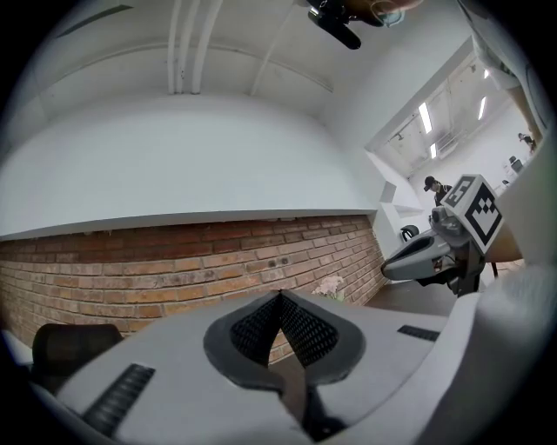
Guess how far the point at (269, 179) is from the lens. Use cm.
Approx. 69.0cm.
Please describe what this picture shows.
A wide-angle view from a gripper camera shows dark gripper fingers over a pale surface, with a brick and white wall behind, a second gripper device with a black-and-white marker on the right, and a person in a dark cap in the background.
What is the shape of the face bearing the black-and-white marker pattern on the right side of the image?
Roughly square
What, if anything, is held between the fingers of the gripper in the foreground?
Nothing visible
